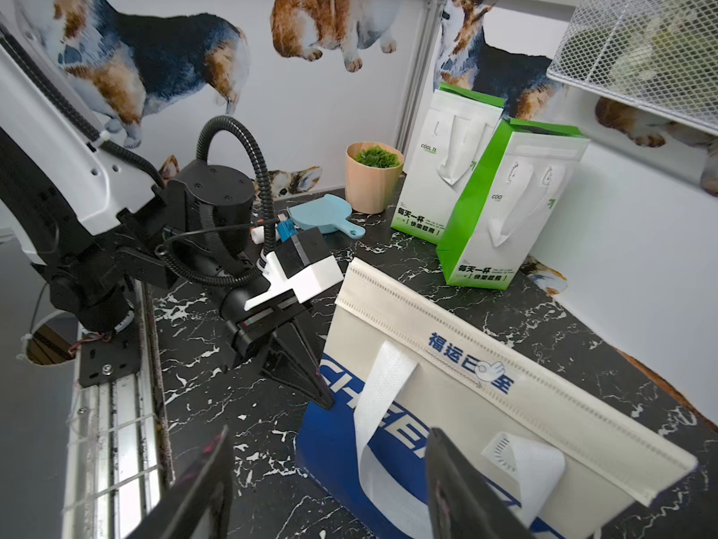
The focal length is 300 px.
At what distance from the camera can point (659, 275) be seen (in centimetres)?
51.9

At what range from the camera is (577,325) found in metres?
0.582

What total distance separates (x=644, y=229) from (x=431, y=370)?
0.524 m

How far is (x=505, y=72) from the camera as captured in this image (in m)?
0.637

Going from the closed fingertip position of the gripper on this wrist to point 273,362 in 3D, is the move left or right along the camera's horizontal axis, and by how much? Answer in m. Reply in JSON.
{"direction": "left", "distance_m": 0.071}

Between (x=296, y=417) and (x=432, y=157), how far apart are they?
48.1 cm

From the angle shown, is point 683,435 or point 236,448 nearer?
point 236,448

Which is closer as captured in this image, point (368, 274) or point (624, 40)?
point (368, 274)

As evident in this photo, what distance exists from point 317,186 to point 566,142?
1.870 ft

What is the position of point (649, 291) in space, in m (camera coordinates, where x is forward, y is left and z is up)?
(0.533, -0.465, -0.034)

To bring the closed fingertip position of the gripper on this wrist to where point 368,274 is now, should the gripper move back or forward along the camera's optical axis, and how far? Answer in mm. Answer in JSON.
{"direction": "forward", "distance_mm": 109}

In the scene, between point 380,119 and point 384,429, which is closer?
point 384,429

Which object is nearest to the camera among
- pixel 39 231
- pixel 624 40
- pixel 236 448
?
pixel 39 231

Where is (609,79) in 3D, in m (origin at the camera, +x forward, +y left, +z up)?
(0.414, -0.313, 0.223)

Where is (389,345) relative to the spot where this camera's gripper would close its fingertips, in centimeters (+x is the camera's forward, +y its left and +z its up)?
(11.9, -2.8, 0.2)

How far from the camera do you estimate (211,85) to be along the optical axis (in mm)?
582

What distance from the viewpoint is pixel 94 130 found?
232mm

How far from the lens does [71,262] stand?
0.983 feet

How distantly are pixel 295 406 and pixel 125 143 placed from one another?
0.575 metres

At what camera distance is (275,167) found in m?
0.748

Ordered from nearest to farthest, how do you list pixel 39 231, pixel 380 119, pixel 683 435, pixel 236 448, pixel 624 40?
pixel 39 231, pixel 236 448, pixel 624 40, pixel 683 435, pixel 380 119

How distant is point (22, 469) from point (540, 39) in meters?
0.950

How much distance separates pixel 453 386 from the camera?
202 millimetres

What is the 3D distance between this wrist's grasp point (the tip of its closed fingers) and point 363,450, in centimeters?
16.9

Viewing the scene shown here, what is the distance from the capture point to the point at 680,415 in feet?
1.599

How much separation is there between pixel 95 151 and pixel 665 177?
714mm

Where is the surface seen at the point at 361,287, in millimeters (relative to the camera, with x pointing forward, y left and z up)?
(208, 0, -12)
